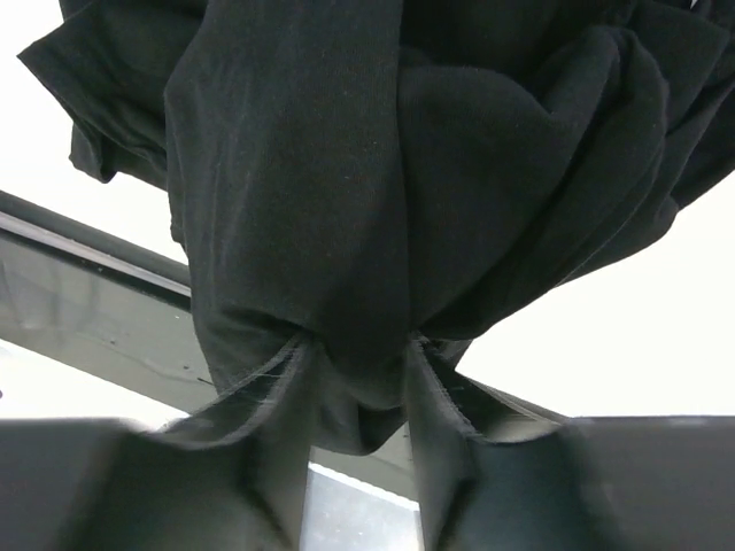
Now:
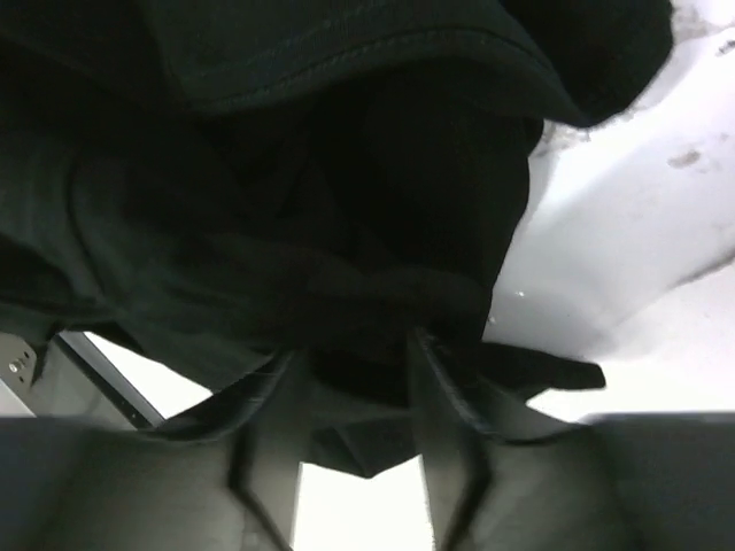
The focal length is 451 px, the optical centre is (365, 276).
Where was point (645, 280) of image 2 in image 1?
out of view
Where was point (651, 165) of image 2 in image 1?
out of view
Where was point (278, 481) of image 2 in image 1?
on the gripper
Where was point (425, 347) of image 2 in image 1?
on the gripper
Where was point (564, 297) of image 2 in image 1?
out of view
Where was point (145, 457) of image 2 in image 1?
on the gripper
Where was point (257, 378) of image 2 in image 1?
on the gripper
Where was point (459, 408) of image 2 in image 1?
on the gripper
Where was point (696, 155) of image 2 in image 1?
out of view
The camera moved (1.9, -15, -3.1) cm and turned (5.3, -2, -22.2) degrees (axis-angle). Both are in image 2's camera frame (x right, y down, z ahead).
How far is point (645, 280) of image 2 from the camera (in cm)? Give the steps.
Same point in image 1: out of view, so can't triangulate
Depth ≈ 14.4 cm
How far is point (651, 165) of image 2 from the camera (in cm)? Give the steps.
Same point in image 1: out of view, so can't triangulate
Depth ≈ 13.1 cm
